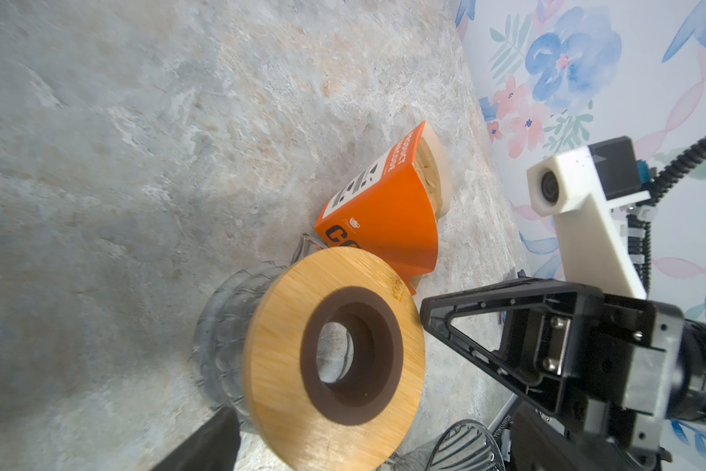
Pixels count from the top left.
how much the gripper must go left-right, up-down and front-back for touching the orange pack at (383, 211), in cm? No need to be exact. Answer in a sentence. My fingers reach the orange pack at (383, 211) once I move 1 cm to the right, 2 cm up and 15 cm forward.
